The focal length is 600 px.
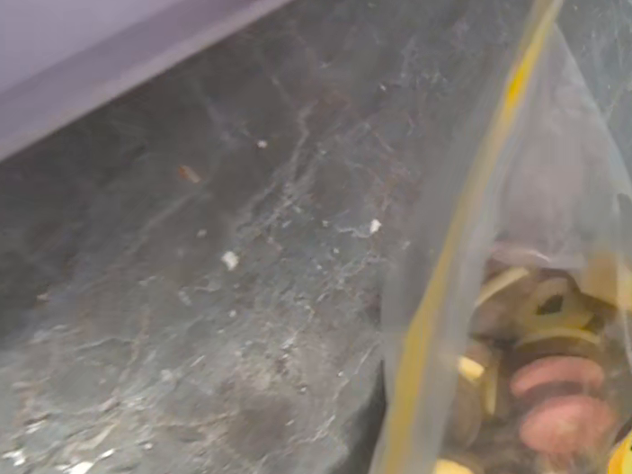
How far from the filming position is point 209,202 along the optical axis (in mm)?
166

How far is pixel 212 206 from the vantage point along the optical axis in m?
0.167

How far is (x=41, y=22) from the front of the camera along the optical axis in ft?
0.460

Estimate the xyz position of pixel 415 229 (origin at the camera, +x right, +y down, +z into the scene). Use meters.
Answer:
(0.035, -0.002, 0.209)

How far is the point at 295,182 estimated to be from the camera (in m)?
0.181

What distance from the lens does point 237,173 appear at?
0.560ft

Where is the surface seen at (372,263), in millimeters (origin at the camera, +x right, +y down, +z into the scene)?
(19, 9, 199)

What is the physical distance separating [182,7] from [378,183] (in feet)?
0.254

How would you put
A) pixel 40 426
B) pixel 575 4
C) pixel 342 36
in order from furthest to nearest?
1. pixel 575 4
2. pixel 342 36
3. pixel 40 426

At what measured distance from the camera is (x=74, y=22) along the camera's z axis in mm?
144

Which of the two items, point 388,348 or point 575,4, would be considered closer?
point 388,348

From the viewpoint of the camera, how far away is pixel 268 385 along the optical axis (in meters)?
0.178

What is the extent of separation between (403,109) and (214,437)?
0.377 feet

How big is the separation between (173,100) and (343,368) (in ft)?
0.301

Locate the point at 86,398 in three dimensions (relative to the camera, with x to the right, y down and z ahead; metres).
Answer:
(-0.057, 0.038, 0.148)

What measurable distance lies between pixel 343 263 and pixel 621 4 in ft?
0.595

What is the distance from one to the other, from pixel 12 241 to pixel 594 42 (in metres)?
0.239

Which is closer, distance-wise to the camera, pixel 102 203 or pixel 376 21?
pixel 102 203

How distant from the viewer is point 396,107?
0.666 ft

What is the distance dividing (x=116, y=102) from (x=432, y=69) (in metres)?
0.109

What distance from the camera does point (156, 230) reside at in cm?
15.8

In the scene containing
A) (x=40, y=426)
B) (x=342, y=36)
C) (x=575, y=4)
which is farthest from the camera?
(x=575, y=4)
